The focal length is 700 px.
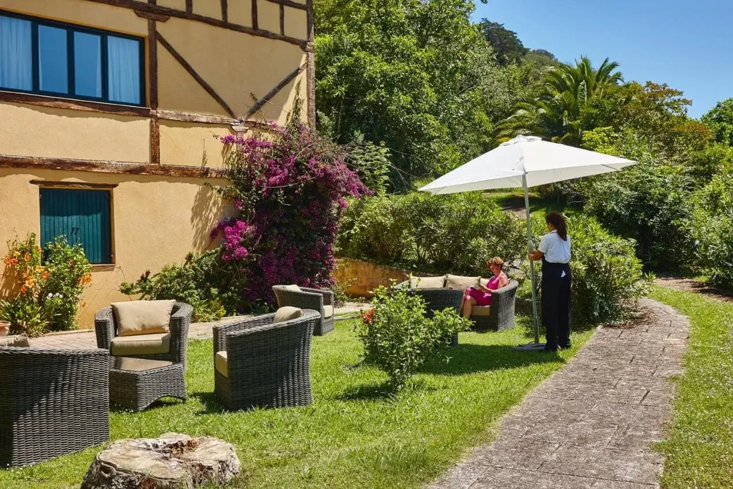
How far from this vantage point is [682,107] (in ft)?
112

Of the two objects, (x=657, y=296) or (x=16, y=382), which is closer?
(x=16, y=382)

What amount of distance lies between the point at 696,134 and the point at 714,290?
65.6 ft

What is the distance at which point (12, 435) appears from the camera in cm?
527

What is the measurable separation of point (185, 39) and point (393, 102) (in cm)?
1217

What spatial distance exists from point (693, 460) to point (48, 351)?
475 cm

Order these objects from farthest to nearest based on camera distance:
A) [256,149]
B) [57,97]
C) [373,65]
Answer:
1. [373,65]
2. [256,149]
3. [57,97]

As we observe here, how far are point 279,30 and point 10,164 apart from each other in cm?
605

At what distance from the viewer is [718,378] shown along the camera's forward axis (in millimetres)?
6715

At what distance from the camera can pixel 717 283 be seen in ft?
43.9

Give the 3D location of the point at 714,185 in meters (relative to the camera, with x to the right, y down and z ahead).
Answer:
(8.67, -1.48, 17.34)

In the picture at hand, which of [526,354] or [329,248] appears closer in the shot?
[526,354]

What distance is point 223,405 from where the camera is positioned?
6.63 metres

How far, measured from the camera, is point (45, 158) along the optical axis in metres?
11.0

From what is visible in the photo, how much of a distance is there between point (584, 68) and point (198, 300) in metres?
31.6

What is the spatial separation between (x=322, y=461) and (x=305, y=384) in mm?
1834

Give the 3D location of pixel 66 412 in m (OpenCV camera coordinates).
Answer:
(-2.39, 1.34, 5.54)

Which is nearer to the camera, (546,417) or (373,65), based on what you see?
(546,417)

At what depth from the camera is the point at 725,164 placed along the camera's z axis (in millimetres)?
23172

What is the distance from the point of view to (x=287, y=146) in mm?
13867

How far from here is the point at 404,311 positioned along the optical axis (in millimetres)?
6684

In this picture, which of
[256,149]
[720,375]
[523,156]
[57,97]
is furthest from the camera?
[256,149]

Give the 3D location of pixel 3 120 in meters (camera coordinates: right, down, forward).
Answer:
(-5.54, -1.89, 10.62)
